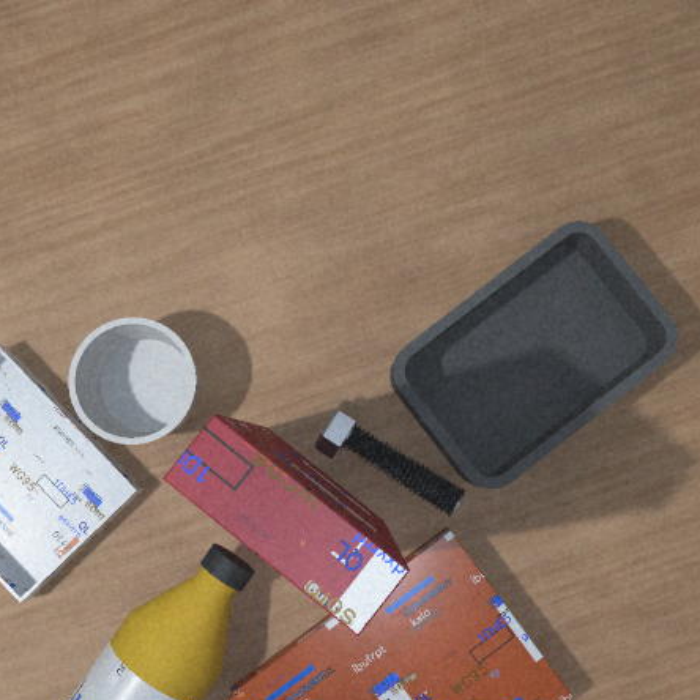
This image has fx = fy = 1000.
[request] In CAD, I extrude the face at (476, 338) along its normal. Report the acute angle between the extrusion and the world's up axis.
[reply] 0 deg
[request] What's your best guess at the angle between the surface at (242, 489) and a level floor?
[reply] 0 deg
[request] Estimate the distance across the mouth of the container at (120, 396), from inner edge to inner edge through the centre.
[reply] 7 cm
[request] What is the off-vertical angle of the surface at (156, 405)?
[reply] 90 deg
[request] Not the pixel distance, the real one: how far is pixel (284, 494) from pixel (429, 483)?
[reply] 24 cm
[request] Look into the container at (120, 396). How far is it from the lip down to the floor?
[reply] 4 cm
